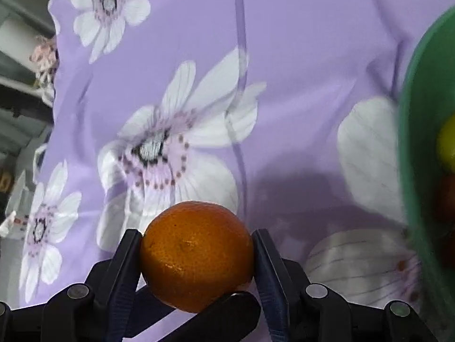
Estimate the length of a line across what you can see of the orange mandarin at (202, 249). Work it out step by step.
True span ≈ 4.3 cm
Edge pixels: (146, 281), (244, 226)
Apparent span = √((244 - 146)² + (281 - 226)²) = 112 px
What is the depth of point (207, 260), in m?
0.098
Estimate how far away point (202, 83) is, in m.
0.323
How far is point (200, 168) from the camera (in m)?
0.269
